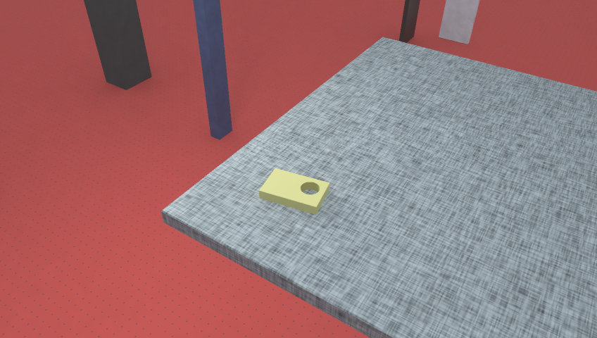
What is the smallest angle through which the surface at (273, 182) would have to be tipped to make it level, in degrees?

approximately 0 deg

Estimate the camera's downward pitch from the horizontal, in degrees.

approximately 39 deg

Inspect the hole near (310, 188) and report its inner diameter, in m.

approximately 0.032 m

